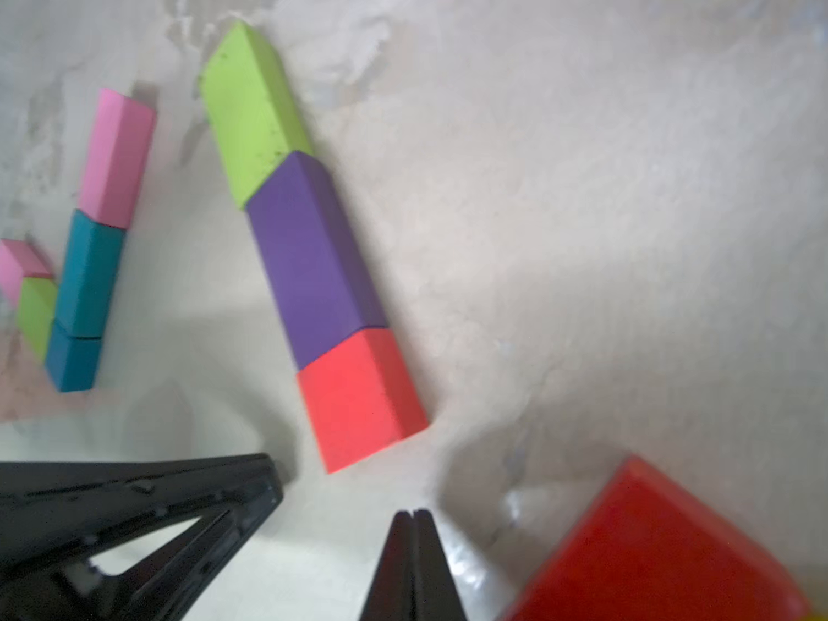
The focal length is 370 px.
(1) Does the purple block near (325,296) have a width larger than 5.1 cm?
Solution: no
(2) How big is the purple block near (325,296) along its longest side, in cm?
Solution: 5.6 cm
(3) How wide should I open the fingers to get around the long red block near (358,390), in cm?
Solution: 3.0 cm
